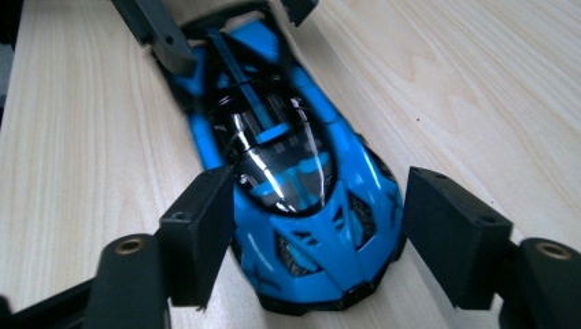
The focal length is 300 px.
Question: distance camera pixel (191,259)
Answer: 6.7 centimeters

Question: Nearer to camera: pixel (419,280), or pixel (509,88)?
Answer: pixel (419,280)

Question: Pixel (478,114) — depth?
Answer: 15.7 centimeters

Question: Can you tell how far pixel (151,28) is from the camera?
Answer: 11.4 centimeters

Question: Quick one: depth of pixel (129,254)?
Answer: 6.2 centimeters

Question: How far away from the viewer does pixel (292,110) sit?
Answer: 12.8 centimeters

